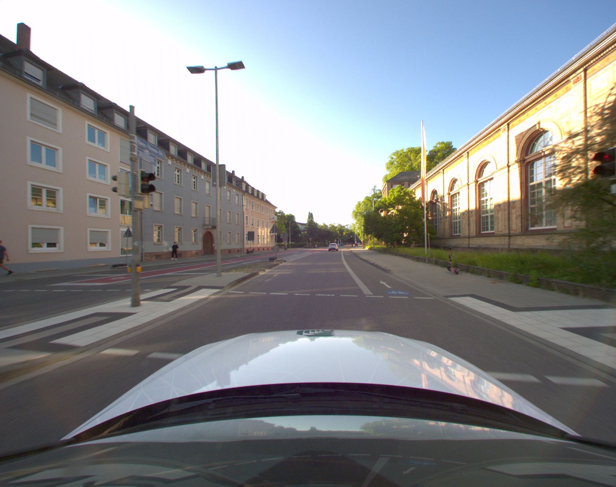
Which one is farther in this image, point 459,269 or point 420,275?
point 420,275

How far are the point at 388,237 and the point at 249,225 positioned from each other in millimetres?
28634

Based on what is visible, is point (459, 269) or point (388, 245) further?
point (388, 245)

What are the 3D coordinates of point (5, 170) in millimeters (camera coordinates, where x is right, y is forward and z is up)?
(-17410, 13081, 3986)

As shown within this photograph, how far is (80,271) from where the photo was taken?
15.0 meters

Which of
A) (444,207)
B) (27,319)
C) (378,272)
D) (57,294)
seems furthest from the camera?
(444,207)

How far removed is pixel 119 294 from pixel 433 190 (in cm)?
3133

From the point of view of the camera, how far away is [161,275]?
12.0m

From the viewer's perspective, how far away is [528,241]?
47.1ft

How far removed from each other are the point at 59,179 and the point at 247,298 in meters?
18.7

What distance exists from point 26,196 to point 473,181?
3194 cm

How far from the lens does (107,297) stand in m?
6.71

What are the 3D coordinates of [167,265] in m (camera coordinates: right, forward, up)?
(-12.61, 20.07, -2.01)

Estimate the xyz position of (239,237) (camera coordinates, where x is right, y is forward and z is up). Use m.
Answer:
(-13.13, 41.54, 0.80)

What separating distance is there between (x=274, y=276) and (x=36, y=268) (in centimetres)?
1599

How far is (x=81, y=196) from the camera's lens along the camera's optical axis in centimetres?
1690

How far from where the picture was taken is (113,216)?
19223mm

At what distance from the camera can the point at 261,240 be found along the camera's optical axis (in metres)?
51.9

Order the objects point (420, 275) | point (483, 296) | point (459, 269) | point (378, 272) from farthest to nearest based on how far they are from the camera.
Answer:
1. point (378, 272)
2. point (420, 275)
3. point (459, 269)
4. point (483, 296)

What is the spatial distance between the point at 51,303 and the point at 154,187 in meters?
4.40

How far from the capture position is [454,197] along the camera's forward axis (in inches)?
961

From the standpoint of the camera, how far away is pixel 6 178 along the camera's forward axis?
13086mm

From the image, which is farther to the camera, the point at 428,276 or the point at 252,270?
the point at 252,270
